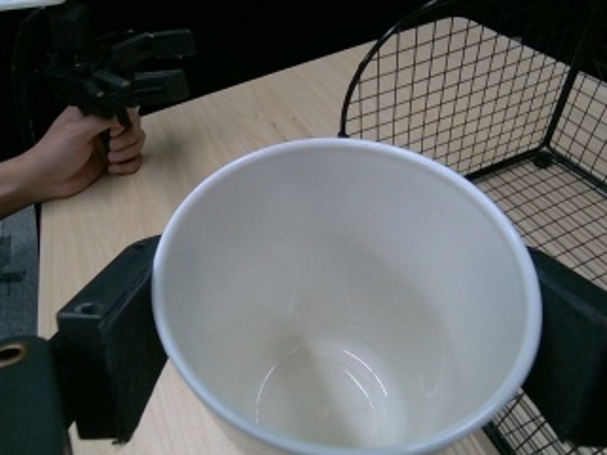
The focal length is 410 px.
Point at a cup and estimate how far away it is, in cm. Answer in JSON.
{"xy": [346, 304], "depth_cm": 11.8}
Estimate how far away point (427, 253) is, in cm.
9.1
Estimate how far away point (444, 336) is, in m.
0.092
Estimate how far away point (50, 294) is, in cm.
34.6
